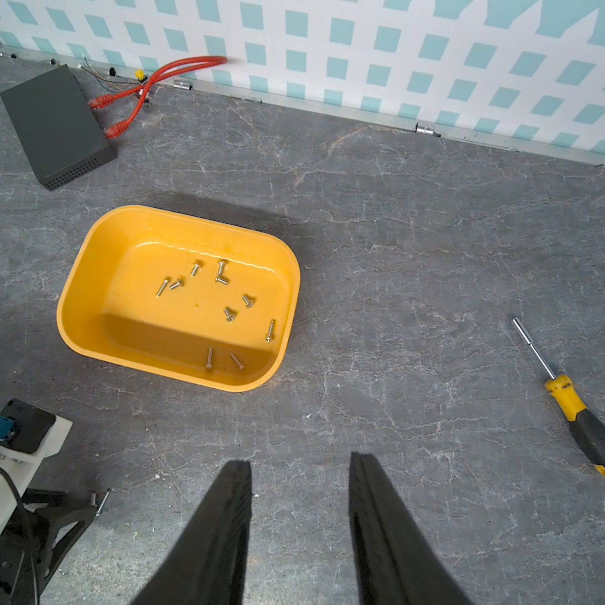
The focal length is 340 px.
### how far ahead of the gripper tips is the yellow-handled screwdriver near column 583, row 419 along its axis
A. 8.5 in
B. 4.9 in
A

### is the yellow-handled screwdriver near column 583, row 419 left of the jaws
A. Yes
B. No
B

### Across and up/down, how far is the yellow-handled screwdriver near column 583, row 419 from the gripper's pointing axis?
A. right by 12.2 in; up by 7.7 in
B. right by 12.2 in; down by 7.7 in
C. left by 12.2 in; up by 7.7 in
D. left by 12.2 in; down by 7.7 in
B

